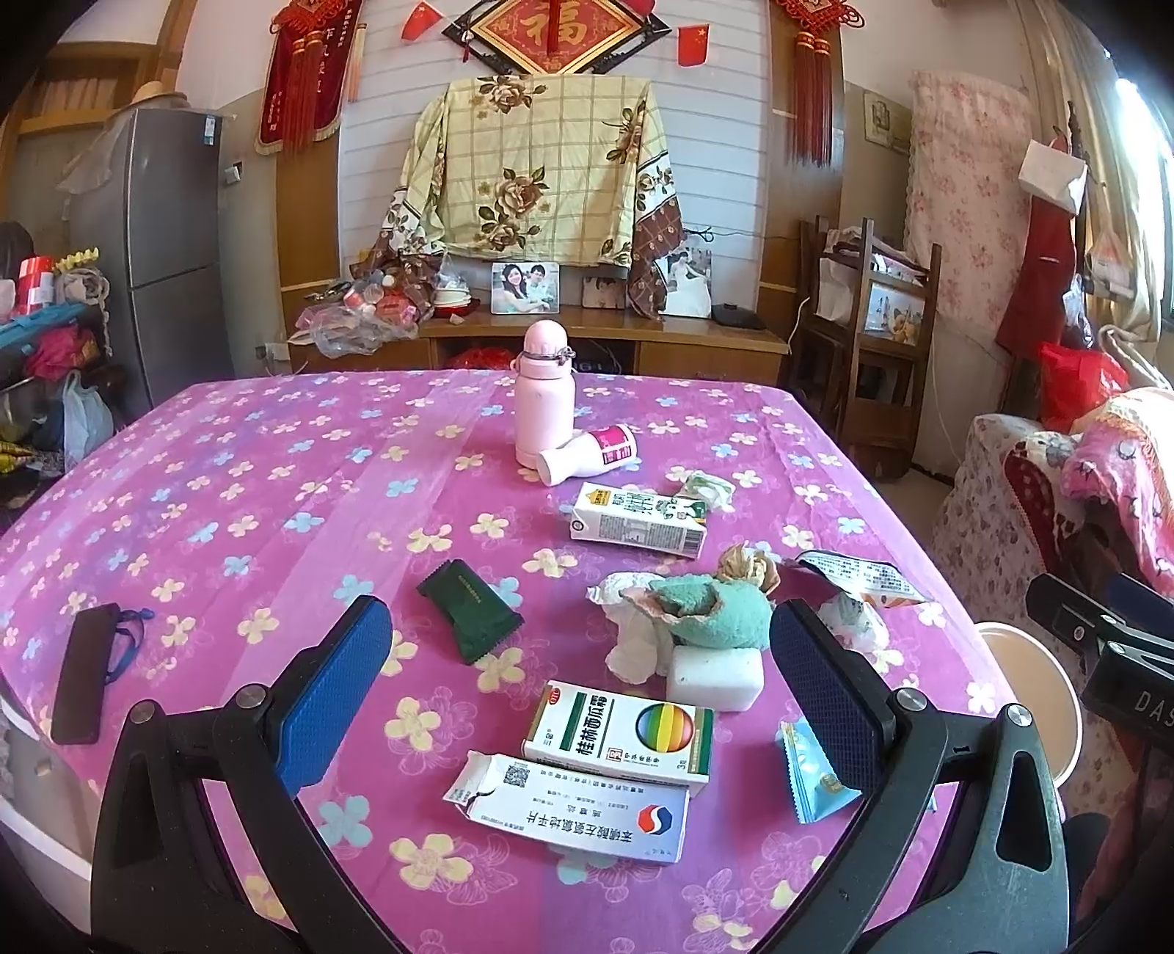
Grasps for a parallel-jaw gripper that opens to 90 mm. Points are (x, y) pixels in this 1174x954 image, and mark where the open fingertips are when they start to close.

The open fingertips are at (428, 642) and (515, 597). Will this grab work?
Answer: Yes

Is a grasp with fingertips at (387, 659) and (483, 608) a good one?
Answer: No

